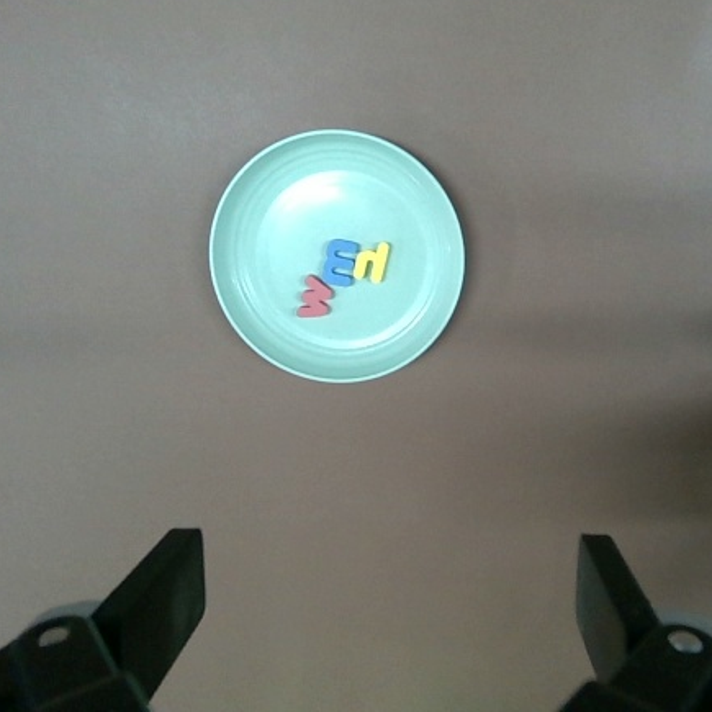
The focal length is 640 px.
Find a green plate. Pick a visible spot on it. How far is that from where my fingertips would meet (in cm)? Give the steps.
Where the fingertips would meet: at (392, 566), depth ~ 16.4 cm
Green plate: at (274, 203), depth ~ 50.4 cm
Forward = object depth - fingertip depth = 50.4 - 16.4 = 34.0 cm
Right of the fingertips ~ -11.6 cm
Down from the fingertips ~ -16.0 cm
Distance = sqrt(forward**2 + right**2 + down**2) = sqrt(34.0**2 + (-11.6)**2 + (-16.0)**2) = 39.3 cm
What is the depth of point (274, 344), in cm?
52.2
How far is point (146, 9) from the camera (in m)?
0.47
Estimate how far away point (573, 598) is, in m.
0.61
